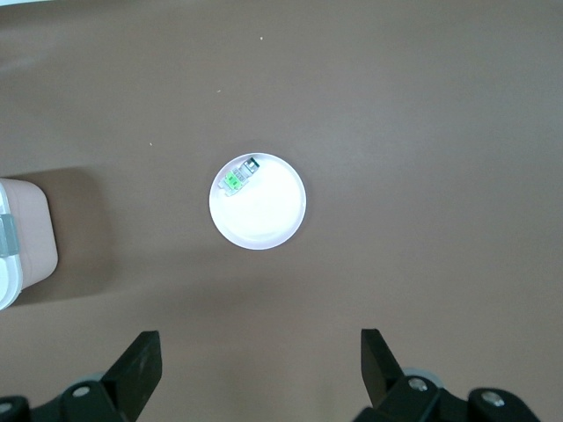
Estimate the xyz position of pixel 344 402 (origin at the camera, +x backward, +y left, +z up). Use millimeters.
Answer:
(-694, -125, -390)

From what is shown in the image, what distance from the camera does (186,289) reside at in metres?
0.683

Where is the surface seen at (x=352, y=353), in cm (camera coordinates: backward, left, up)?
(-68.7, -13.9, -28.7)

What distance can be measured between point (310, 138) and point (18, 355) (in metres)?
0.743

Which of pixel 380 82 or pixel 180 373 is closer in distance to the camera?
pixel 380 82

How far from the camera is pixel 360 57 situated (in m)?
0.649

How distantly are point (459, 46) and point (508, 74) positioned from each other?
10.8 cm

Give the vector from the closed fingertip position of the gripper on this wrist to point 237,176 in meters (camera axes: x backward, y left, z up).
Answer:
(-0.475, 0.075, 0.127)

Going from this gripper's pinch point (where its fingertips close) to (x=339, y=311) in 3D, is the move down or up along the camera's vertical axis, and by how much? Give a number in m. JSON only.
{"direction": "down", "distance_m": 0.139}

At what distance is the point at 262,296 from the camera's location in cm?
68.2

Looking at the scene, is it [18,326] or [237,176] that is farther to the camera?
[18,326]

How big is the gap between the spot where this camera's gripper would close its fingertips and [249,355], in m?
0.578

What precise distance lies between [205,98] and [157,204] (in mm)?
229

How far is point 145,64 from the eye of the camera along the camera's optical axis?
25.76 inches

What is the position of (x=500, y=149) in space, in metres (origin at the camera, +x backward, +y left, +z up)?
(-0.657, -0.421, 0.122)

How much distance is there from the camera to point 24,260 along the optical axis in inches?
21.97

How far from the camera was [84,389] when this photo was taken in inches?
4.11

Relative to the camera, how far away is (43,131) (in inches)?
26.18

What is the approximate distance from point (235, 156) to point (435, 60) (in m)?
0.428

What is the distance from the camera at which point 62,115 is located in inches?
26.09

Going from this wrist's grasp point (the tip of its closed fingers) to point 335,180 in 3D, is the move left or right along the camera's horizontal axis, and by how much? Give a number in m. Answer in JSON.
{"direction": "right", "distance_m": 0.112}

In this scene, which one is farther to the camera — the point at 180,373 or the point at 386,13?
the point at 180,373

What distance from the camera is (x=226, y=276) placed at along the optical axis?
0.680 m

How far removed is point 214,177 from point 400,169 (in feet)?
1.195

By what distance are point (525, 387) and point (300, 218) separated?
1.890 feet
